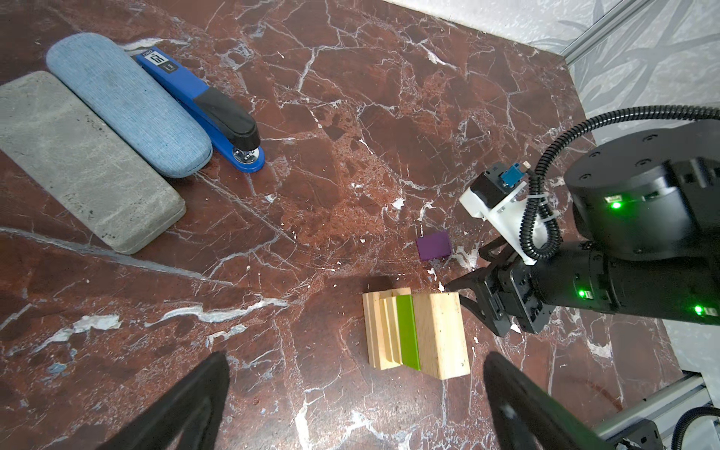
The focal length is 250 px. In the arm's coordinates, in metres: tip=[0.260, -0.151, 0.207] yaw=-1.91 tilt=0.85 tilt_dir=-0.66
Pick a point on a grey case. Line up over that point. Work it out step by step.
Grey case: at (58, 141)
Spot straight below the gripper: (293, 335)
Error right in the picture ≈ -0.215 m
Error up in the picture ≈ 0.152 m
Picture right, in the arm's axes = (cos(yaw), sin(yaw)) = (cos(-1.91), sin(-1.91)) = (-0.333, -0.943)
Picture up, in the arm's axes = (-sin(yaw), cos(yaw)) = (0.943, -0.333)
Move = error right × picture right + error up × picture up = -0.215 × (-0.333, -0.943) + 0.152 × (0.943, -0.333) = (0.215, 0.152) m
New position = tip + move = (0.260, -0.151) + (0.215, 0.152) = (0.475, 0.001) m
Length of the move = √(0.215² + 0.152²) = 0.263 m
Lined up already (within 0.02 m)? 0.263 ≥ 0.02, so no
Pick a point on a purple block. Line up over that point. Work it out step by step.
Purple block: at (433, 246)
Spot straight below the gripper: (293, 335)
Error right in the picture ≈ 0.177 m
Error up in the picture ≈ 0.103 m
Picture right, in the arm's axes = (cos(yaw), sin(yaw)) = (cos(-1.91), sin(-1.91)) = (-0.333, -0.943)
Picture up, in the arm's axes = (-sin(yaw), cos(yaw)) = (0.943, -0.333)
Move = error right × picture right + error up × picture up = 0.177 × (-0.333, -0.943) + 0.103 × (0.943, -0.333) = (0.038, -0.201) m
New position = tip + move = (0.260, -0.151) + (0.038, -0.201) = (0.298, -0.352) m
Length of the move = √(0.038² + (-0.201)²) = 0.205 m
Lined up already (within 0.02 m)? 0.205 ≥ 0.02, so no
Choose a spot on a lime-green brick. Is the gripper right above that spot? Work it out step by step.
Lime-green brick: at (406, 313)
Spot straight below the gripper: (293, 335)
Error right in the picture ≈ 0.095 m
Error up in the picture ≈ 0.021 m
Picture right, in the arm's axes = (cos(yaw), sin(yaw)) = (cos(-1.91), sin(-1.91)) = (-0.333, -0.943)
Picture up, in the arm's axes = (-sin(yaw), cos(yaw)) = (0.943, -0.333)
Move = error right × picture right + error up × picture up = 0.095 × (-0.333, -0.943) + 0.021 × (0.943, -0.333) = (-0.012, -0.097) m
New position = tip + move = (0.260, -0.151) + (-0.012, -0.097) = (0.248, -0.248) m
Length of the move = √((-0.012)² + (-0.097)²) = 0.098 m
Lined up (within 0.02 m)? 0.098 ≥ 0.02, so no
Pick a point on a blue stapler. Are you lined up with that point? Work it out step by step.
Blue stapler: at (223, 119)
Spot straight below the gripper: (293, 335)
Error right in the picture ≈ -0.089 m
Error up in the picture ≈ 0.190 m
Picture right, in the arm's axes = (cos(yaw), sin(yaw)) = (cos(-1.91), sin(-1.91)) = (-0.333, -0.943)
Picture up, in the arm's axes = (-sin(yaw), cos(yaw)) = (0.943, -0.333)
Move = error right × picture right + error up × picture up = -0.089 × (-0.333, -0.943) + 0.190 × (0.943, -0.333) = (0.209, 0.021) m
New position = tip + move = (0.260, -0.151) + (0.209, 0.021) = (0.469, -0.130) m
Length of the move = √(0.209² + 0.021²) = 0.210 m
Lined up (within 0.02 m)? 0.210 ≥ 0.02, so no
